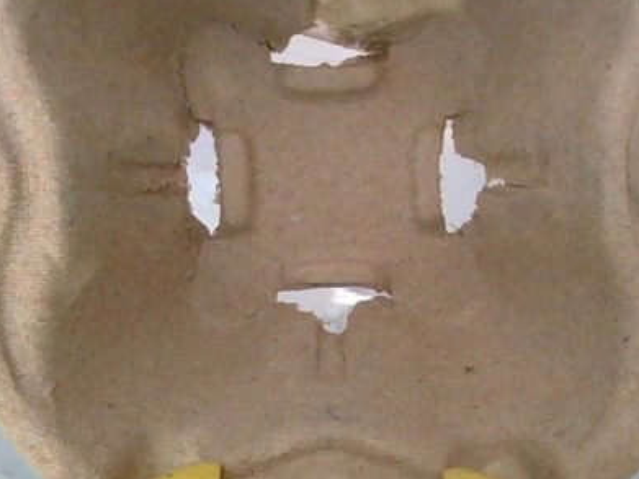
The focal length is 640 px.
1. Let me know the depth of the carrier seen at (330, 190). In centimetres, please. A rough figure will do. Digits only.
12
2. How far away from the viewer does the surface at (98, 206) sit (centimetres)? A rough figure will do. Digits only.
10
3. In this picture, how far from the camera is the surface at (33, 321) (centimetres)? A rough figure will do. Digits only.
9
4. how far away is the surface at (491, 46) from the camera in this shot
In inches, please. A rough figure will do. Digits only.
4
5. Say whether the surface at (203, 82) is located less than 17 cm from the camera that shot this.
yep
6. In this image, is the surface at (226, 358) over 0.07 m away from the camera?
yep
